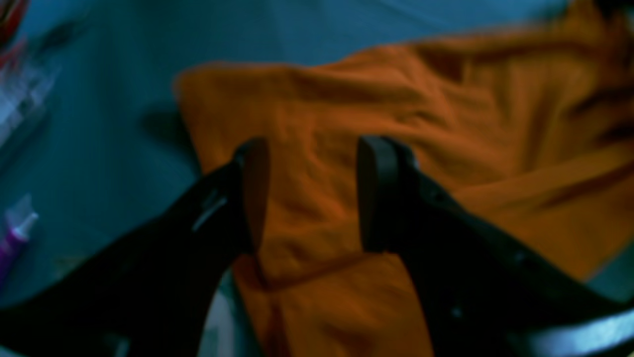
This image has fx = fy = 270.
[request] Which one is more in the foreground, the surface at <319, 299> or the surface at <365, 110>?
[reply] surface at <319, 299>
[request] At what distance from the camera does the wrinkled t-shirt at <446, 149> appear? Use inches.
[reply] 9.0
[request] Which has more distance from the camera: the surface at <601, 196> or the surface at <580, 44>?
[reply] surface at <580, 44>
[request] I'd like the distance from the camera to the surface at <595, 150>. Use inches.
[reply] 9.5
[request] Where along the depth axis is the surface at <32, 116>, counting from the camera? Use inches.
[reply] 7.9
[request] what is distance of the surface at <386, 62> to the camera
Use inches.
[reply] 9.8
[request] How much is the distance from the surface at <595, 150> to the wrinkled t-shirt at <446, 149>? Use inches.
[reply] 5.7
